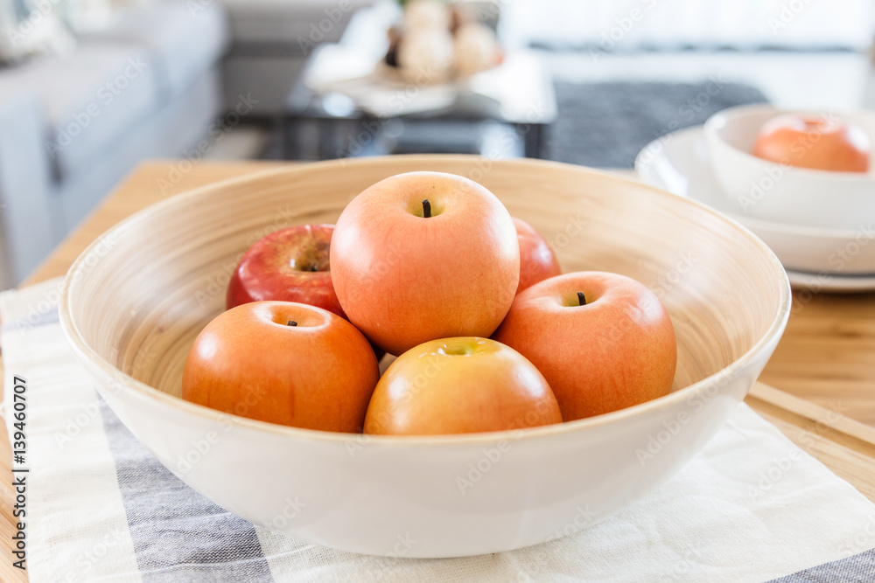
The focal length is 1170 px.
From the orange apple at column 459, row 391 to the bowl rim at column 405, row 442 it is 5.3 centimetres.
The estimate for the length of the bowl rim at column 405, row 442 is 27.4 centimetres.
